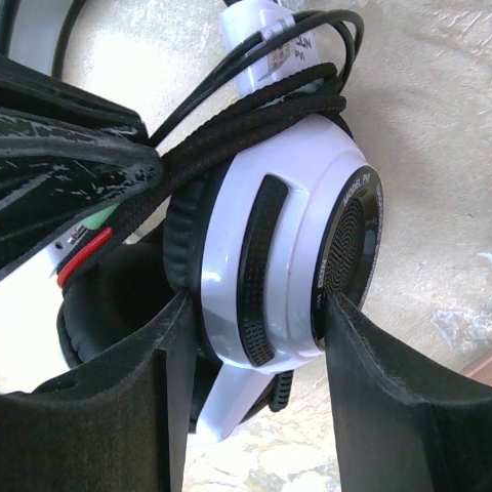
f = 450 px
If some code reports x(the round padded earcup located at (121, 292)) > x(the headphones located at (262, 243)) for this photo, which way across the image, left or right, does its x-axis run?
Left
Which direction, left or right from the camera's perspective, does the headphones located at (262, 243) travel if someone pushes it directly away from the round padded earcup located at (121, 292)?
Right
